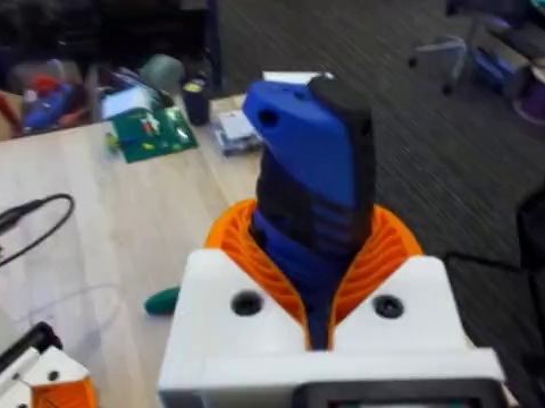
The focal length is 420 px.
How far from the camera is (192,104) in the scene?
1.058m

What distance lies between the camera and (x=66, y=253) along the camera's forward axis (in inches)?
31.69

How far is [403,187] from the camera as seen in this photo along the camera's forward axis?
228.4 centimetres

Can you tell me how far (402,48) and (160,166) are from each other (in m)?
3.112

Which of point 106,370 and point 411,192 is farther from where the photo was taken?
point 411,192

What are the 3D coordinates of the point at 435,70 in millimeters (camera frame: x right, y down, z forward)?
(1318, -1083, 3254)

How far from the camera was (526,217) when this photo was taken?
4.897 feet

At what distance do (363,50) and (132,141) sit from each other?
2843 mm

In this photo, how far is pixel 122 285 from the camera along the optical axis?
0.758 meters

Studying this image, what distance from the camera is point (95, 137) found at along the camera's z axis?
3.481ft

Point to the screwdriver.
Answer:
(305, 170)

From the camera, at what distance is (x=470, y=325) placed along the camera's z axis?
5.787 feet

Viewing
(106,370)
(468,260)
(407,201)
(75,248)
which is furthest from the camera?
(407,201)

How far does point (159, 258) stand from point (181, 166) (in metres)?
0.277

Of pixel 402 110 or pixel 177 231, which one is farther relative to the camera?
pixel 402 110

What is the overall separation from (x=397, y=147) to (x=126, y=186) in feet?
6.409

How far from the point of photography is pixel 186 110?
1095mm

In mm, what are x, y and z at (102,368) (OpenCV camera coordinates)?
(-255, 249, 653)
